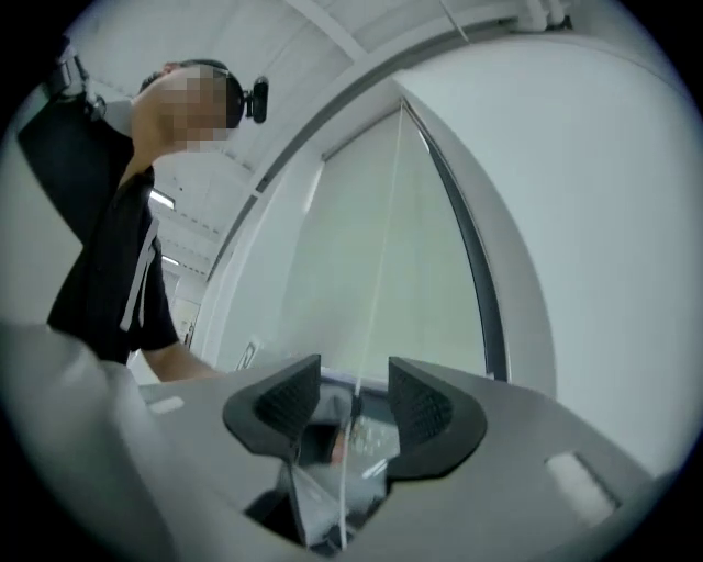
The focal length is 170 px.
> Need depth of pixel 205,261 from the camera. Use meters. Roughly is fine.
3.26 meters
> For this image, determine the depth of pixel 444,156. Use meters. Roughly is fine.
0.43 meters
> Using depth, how far is pixel 379,133 from pixel 444,156, in meters? Roughly is fine.
0.56 meters
